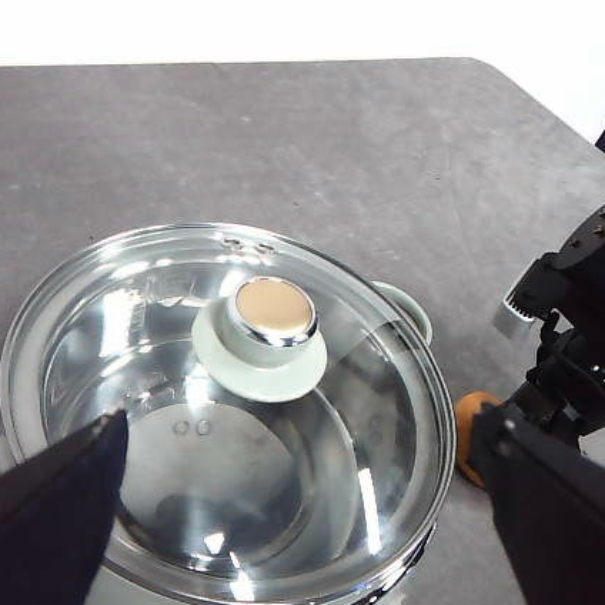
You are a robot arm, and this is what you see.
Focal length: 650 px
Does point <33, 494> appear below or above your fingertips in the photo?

Below.

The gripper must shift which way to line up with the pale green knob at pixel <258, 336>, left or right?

Left.

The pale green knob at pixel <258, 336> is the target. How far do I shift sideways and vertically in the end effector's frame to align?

Left by 0.8 inches, down by 2.0 inches.

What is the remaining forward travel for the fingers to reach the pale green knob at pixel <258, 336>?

Approximately 6.3 inches.

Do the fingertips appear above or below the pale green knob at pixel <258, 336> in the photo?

Below.

